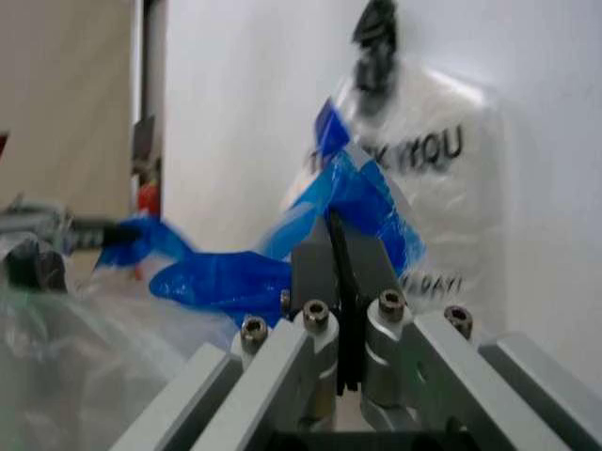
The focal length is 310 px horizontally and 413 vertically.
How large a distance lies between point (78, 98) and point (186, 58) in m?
1.31

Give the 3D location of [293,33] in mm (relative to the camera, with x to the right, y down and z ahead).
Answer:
(-11, -297, 613)

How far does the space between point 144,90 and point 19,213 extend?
412.0 cm

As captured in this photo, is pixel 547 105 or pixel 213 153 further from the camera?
pixel 213 153

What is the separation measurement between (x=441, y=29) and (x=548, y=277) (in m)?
0.28

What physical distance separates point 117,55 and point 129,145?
41.9cm

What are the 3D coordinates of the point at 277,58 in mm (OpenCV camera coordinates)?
(-43, -270, 642)

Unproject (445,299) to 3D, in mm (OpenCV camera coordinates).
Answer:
(192, 69, 398)

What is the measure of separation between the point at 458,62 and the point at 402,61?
3.05 inches

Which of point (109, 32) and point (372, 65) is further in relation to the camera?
point (109, 32)

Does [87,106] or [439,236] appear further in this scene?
[87,106]

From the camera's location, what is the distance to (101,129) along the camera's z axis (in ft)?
6.24

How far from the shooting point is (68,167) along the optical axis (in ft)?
5.88

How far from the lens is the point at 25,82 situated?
1586mm

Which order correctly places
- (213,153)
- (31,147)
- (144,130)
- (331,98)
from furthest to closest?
1. (144,130)
2. (31,147)
3. (213,153)
4. (331,98)

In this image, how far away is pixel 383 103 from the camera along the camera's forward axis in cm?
45.8

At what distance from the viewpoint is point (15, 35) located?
152.3 cm

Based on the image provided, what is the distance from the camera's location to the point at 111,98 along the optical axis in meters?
1.92

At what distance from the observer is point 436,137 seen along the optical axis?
39.9cm

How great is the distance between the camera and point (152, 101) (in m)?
3.63

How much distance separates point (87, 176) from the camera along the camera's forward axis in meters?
1.88

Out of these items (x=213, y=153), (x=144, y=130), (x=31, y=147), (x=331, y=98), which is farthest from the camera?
(x=144, y=130)

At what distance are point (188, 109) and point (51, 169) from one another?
137.5 centimetres
